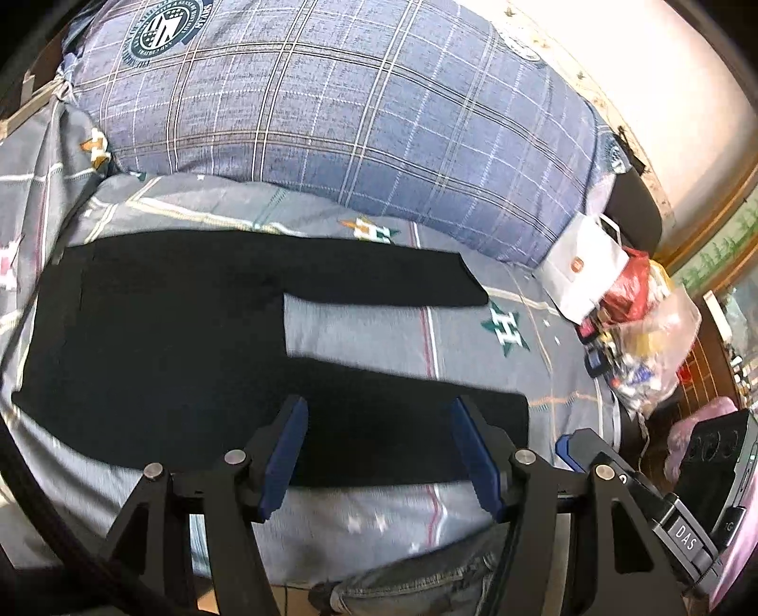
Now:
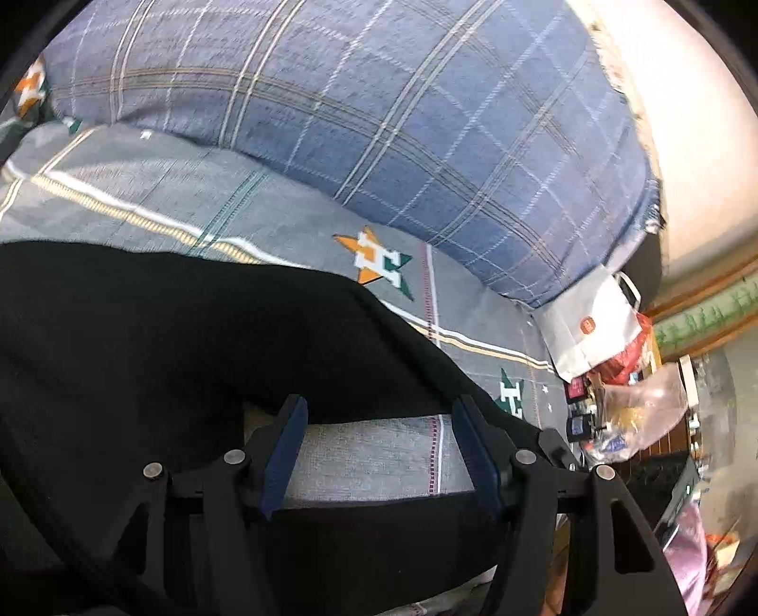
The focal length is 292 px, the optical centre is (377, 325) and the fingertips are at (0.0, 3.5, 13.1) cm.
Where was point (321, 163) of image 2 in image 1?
[322, 179]
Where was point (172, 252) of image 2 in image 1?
[236, 231]
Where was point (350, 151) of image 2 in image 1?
[339, 166]
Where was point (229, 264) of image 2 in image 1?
[272, 235]
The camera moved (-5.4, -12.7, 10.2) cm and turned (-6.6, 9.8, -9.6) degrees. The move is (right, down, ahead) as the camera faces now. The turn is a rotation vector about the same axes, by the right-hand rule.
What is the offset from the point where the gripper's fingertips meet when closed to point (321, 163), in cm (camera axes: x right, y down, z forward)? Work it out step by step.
Same point in image 1: (322, 179)
Lens distortion: too large to triangulate
Depth by eye ≈ 28.2 cm
Right of the camera ≈ -6.2 cm
Down from the camera ≈ -17.9 cm
Offset = (right, down, depth) − fingertips = (-6.2, -17.9, 28.2) − (0.0, 3.5, 13.1) = (-6.2, -21.4, 15.1) cm
Would closing now pinch that exact spot? no
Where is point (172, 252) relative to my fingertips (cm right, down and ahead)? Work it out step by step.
Same point in image 1: (236, 231)
Lens distortion: too large to triangulate
Depth by eye ≈ 16.1 cm
Right of the camera ≈ -14.2 cm
Down from the camera ≈ -5.1 cm
Offset = (right, down, depth) − fingertips = (-14.2, -5.1, 16.1) − (0.0, 3.5, 13.1) = (-14.2, -8.6, 3.0) cm
Would closing now pinch that exact spot? no
